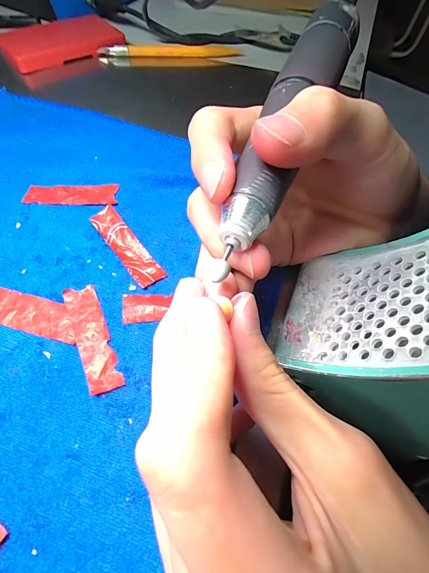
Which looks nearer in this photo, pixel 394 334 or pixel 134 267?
pixel 394 334

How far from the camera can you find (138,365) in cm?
15.5

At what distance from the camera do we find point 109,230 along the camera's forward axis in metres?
0.191

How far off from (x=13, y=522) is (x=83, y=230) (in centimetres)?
14.6

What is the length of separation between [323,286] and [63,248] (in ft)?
0.498

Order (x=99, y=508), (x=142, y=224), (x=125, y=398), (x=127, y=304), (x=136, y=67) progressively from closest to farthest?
(x=99, y=508) < (x=125, y=398) < (x=127, y=304) < (x=142, y=224) < (x=136, y=67)

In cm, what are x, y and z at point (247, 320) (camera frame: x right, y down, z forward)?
(1.1, 1.2, 10.7)

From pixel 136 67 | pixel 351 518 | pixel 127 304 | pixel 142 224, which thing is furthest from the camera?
pixel 136 67

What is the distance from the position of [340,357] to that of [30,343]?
0.149m

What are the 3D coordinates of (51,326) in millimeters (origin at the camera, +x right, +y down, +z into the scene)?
(-83, 21, 162)

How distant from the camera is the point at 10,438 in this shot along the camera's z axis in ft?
0.444

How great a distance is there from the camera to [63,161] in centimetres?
22.4

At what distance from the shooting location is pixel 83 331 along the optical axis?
16.0 centimetres

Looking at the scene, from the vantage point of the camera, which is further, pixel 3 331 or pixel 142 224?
pixel 142 224

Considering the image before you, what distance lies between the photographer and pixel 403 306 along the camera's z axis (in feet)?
0.446

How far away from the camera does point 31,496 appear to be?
125 millimetres

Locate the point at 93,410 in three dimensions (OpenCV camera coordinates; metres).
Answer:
(-0.055, 0.056, 0.143)

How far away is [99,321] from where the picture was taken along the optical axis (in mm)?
164

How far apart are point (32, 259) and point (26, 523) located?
12.7cm

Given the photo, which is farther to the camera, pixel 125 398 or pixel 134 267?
pixel 134 267

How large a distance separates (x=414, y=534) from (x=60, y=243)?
20.4cm

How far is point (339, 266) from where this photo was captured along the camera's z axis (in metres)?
0.180

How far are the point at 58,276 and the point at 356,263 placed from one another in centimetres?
16.4
